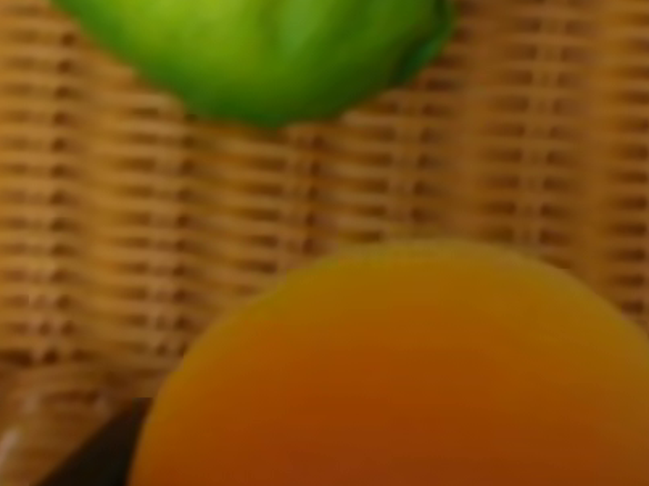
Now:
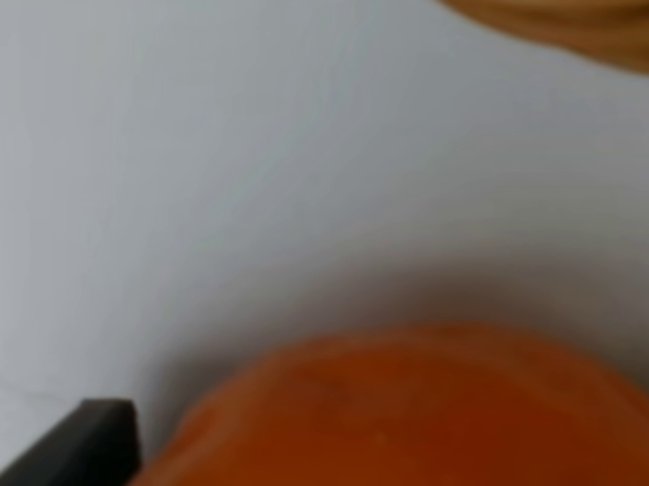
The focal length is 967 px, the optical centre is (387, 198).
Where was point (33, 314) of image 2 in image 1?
out of view
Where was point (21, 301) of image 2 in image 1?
out of view
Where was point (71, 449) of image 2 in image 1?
on the gripper
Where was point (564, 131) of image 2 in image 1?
out of view
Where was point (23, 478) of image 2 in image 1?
on the gripper
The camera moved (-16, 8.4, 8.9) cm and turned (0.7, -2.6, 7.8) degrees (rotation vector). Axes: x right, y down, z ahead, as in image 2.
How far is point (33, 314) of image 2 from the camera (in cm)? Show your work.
Match in image 1: out of view, so can't triangulate
Estimated depth ≈ 13.1 cm
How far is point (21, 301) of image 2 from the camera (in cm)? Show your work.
Match in image 1: out of view, so can't triangulate
Estimated depth ≈ 13.1 cm
